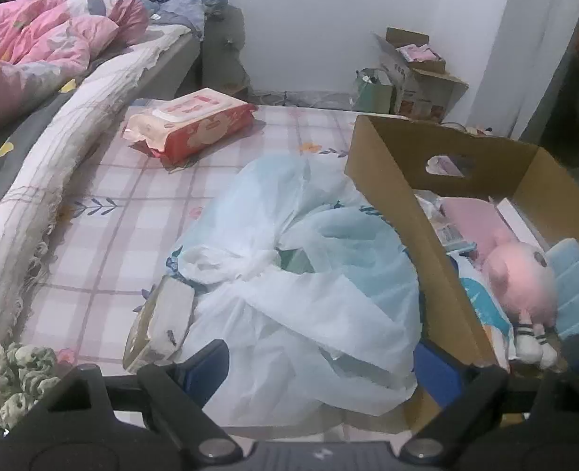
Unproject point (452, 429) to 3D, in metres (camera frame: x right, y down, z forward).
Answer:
(0.034, 0.041, 0.060)

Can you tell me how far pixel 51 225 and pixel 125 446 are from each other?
14.34 inches

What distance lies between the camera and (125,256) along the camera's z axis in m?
0.337

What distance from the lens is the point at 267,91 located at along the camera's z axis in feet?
6.227

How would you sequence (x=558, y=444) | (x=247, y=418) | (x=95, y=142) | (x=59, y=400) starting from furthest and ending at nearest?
(x=95, y=142) > (x=247, y=418) > (x=59, y=400) > (x=558, y=444)

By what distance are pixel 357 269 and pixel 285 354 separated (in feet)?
0.220

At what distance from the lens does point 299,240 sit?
22.0 centimetres

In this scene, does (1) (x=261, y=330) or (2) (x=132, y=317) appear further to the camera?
(2) (x=132, y=317)

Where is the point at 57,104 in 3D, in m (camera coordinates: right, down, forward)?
(-0.462, -0.264, 0.543)

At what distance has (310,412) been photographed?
20.4 cm

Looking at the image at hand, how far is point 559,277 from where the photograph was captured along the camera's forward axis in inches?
11.79

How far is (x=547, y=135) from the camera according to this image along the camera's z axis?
5.135 feet

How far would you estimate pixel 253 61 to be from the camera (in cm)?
177.5

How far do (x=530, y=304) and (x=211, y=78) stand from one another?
6.399ft

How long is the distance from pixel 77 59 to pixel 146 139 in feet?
1.722

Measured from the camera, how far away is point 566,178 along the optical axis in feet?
1.148

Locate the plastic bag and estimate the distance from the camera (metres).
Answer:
(318, 281), 0.197 metres

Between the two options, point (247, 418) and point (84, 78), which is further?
point (84, 78)
